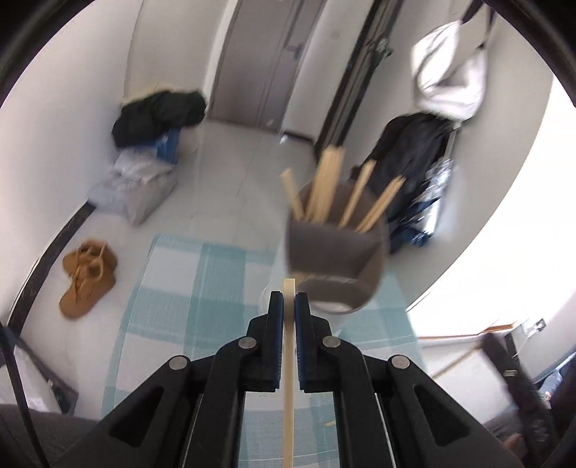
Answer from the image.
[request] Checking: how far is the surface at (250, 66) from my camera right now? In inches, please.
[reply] 68.5 inches
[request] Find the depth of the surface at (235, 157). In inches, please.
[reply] 62.4 inches
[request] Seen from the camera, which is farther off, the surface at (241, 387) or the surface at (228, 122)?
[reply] The surface at (228, 122)
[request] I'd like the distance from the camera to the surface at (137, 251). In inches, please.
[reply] 29.7 inches
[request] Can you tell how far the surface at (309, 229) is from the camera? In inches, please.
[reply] 9.2 inches
